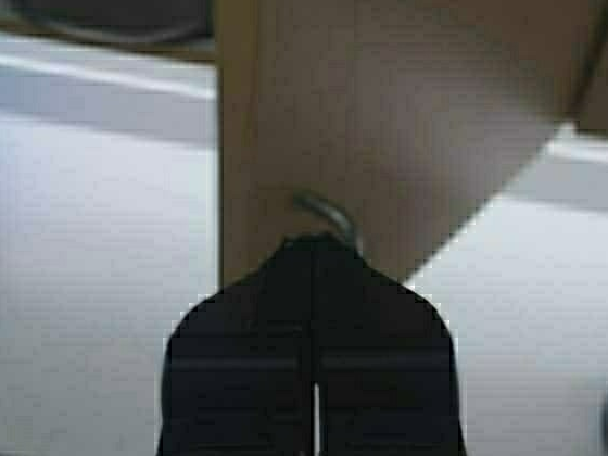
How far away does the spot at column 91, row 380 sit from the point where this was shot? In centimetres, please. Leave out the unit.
75.4
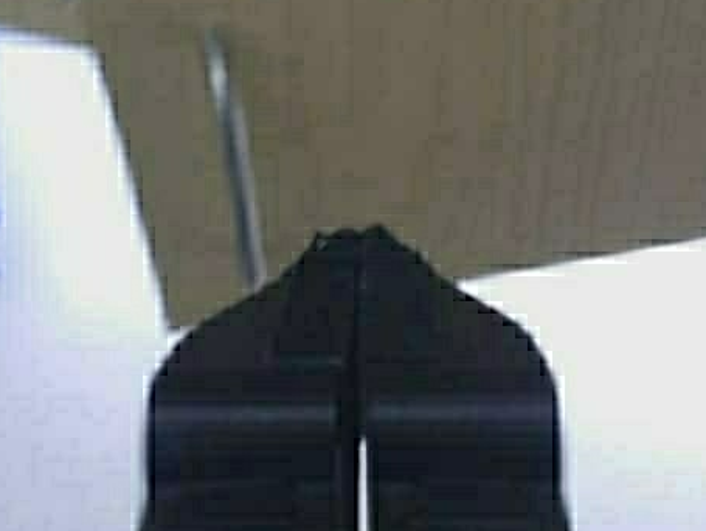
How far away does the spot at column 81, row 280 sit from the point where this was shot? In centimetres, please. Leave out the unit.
81.3
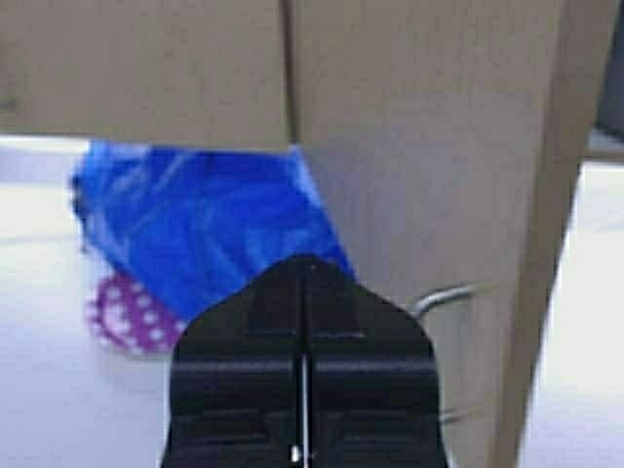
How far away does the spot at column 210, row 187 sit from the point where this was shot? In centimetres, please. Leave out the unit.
78.6
